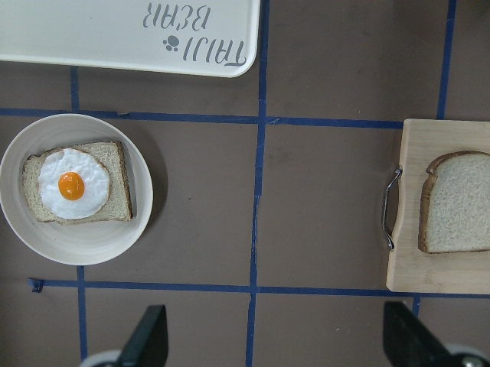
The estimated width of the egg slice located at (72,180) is 9 cm.
